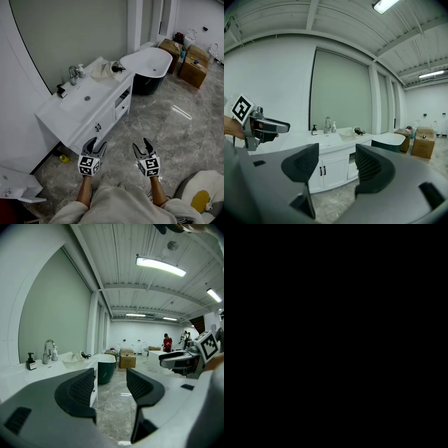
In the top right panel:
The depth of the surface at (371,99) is 174 centimeters.
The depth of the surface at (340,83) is 135 centimeters.
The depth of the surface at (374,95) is 166 centimeters.
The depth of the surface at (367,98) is 168 centimeters.
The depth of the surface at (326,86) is 123 centimeters.
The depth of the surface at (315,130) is 90 centimeters.
